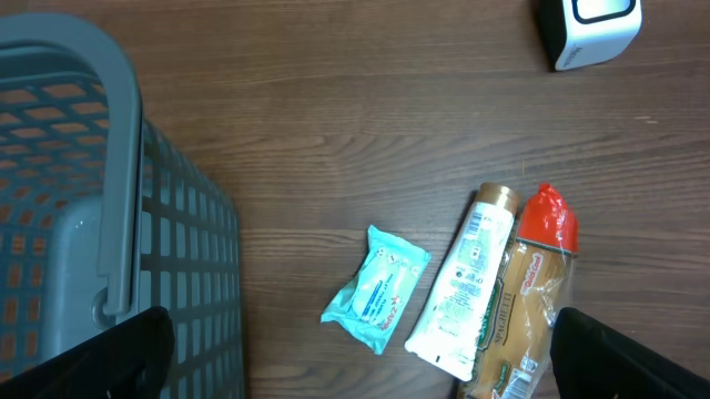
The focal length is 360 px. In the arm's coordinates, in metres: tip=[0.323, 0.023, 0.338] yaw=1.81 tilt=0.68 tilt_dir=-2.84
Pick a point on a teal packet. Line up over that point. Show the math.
Teal packet: at (366, 306)
Going straight down, the gripper lands at: (367, 294)
Error right in the picture ~ -0.001 m
Error up in the picture ~ -0.013 m
Picture right, in the arm's axes = (cos(yaw), sin(yaw)) = (cos(1.81), sin(1.81)) = (-0.237, 0.972)
Picture up, in the arm's axes = (-sin(yaw), cos(yaw)) = (-0.972, -0.237)
Move = error right * picture right + error up * picture up = -0.001 * (-0.237, 0.972) + (-0.013) * (-0.972, -0.237) = (0.013, 0.002) m
New position = tip + move = (0.323, 0.023) + (0.013, 0.002) = (0.336, 0.025) m
Distance to move = sqrt(0.013**2 + 0.002**2) = 0.013 m
Already lined up (within 0.02 m)? 0.013 < 0.02, so yes
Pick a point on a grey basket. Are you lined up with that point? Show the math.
Grey basket: at (119, 247)
Going straight down, the gripper lands at: (367, 294)
Error right in the picture ~ -0.116 m
Error up in the picture ~ 0.027 m
Picture right, in the arm's axes = (cos(yaw), sin(yaw)) = (cos(1.81), sin(1.81)) = (-0.237, 0.972)
Picture up, in the arm's axes = (-sin(yaw), cos(yaw)) = (-0.972, -0.237)
Move = error right * picture right + error up * picture up = -0.116 * (-0.237, 0.972) + 0.027 * (-0.972, -0.237) = (0.001, -0.119) m
New position = tip + move = (0.323, 0.023) + (0.001, -0.119) = (0.324, -0.096) m
Distance to move = sqrt(0.001**2 + (-0.119)**2) = 0.119 m
Lined up (within 0.02 m)? 0.119 >= 0.02, so no
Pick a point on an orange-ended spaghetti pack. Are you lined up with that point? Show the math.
Orange-ended spaghetti pack: at (534, 282)
Going straight down, the gripper lands at: (367, 294)
Error right in the picture ~ 0.174 m
Error up in the picture ~ 0.015 m
Picture right, in the arm's axes = (cos(yaw), sin(yaw)) = (cos(1.81), sin(1.81)) = (-0.237, 0.972)
Picture up, in the arm's axes = (-sin(yaw), cos(yaw)) = (-0.972, -0.237)
Move = error right * picture right + error up * picture up = 0.174 * (-0.237, 0.972) + 0.015 * (-0.972, -0.237) = (-0.056, 0.166) m
New position = tip + move = (0.323, 0.023) + (-0.056, 0.166) = (0.267, 0.189) m
Distance to move = sqrt((-0.056)**2 + 0.166**2) = 0.175 m
Lined up (within 0.02 m)? 0.175 >= 0.02, so no
